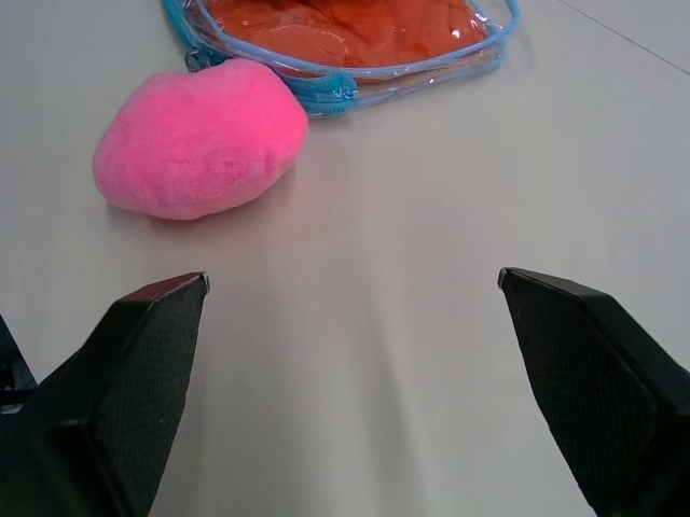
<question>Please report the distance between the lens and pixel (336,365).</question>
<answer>Close to 17.7 centimeters.</answer>
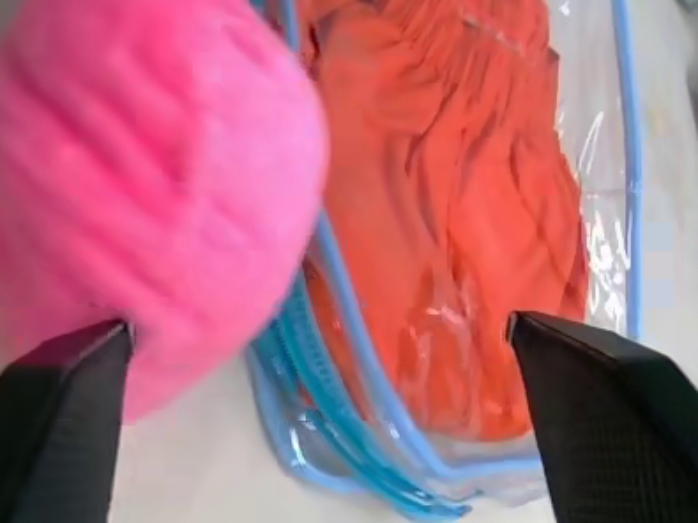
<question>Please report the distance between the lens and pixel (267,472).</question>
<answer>Close to 18.0 centimeters.</answer>
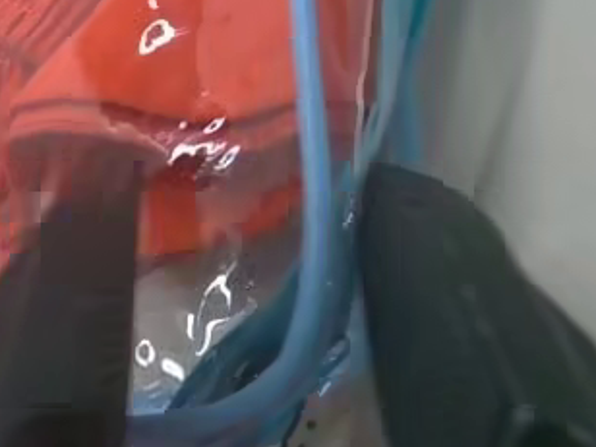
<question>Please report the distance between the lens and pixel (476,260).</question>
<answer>Close to 7.4 centimeters.</answer>
